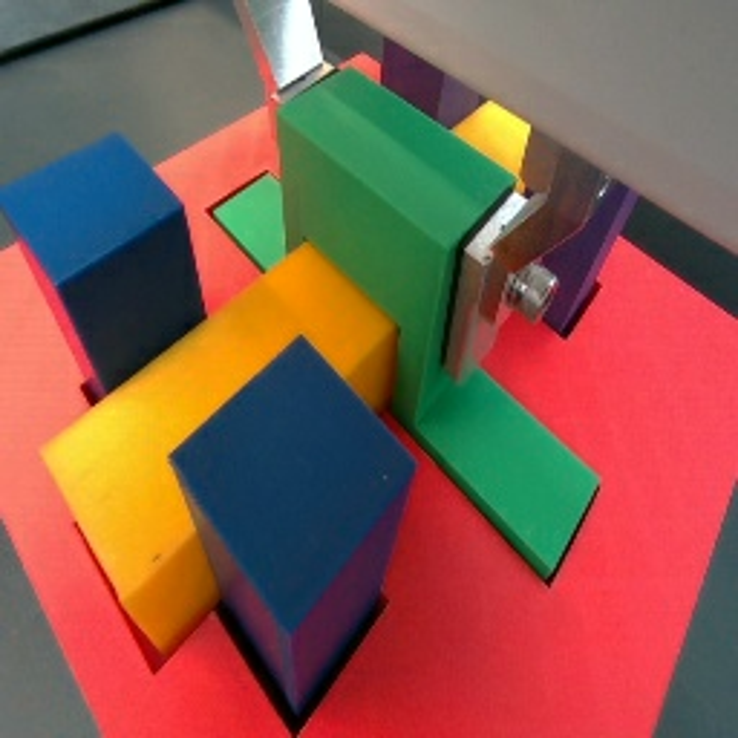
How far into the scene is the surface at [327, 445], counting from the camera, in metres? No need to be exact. Close to 0.08 m.
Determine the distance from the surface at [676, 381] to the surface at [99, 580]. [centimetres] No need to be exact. Approximately 19 cm.
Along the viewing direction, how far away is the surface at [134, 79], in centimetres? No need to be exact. The depth is 32 cm.
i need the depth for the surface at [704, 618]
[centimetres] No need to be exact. The depth is 18 cm.
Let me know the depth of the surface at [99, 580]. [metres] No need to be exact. 0.12 m.
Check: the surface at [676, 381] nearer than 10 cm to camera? no
